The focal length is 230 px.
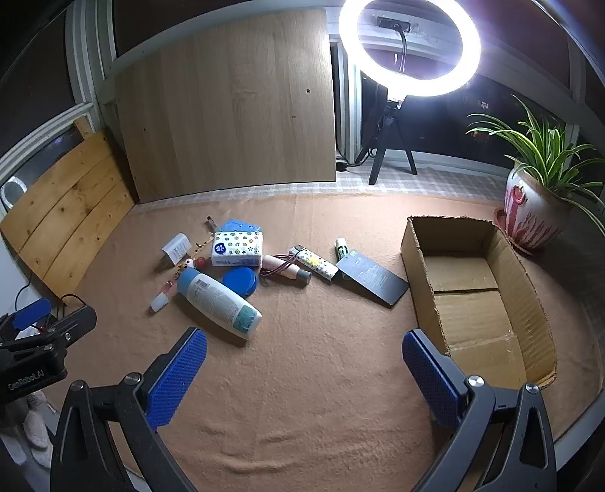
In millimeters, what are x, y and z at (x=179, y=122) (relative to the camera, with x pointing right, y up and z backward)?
(-291, 330, -420)

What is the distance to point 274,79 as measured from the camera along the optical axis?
14.47 inches

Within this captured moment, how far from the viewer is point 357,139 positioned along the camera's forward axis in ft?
1.714

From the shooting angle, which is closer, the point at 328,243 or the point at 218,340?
the point at 218,340

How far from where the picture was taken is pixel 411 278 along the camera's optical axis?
0.293 meters

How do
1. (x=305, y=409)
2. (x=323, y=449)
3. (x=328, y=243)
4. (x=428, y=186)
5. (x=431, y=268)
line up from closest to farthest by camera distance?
(x=323, y=449), (x=305, y=409), (x=431, y=268), (x=328, y=243), (x=428, y=186)

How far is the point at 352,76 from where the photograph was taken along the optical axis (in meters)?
0.395

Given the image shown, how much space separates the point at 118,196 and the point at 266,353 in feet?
2.042

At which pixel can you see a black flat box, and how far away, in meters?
(373, 278), 0.305 meters

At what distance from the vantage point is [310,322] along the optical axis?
0.281m

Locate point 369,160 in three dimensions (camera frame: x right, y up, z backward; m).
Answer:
(0.180, 0.275, -0.572)

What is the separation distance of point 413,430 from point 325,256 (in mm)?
267

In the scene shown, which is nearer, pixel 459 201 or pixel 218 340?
pixel 218 340

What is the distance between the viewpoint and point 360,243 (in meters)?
0.363

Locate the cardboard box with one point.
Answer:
(529, 303)

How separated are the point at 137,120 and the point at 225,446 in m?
0.695

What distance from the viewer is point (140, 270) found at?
0.369 m

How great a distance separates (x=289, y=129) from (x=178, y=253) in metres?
0.333

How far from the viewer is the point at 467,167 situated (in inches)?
21.38
